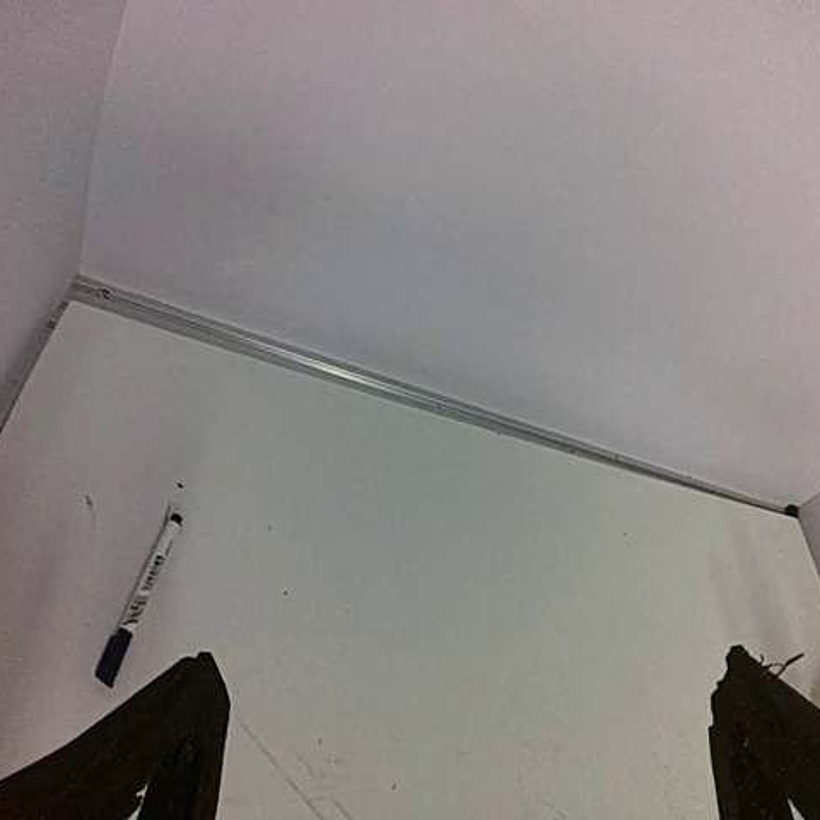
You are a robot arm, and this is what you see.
the whiteboard @ (458, 619) camera distance = 48 cm
the whiteboard @ (458, 619) lateral side vs the fingertips = left
fingertip-to-marker @ (117, 648) distance = 35 cm
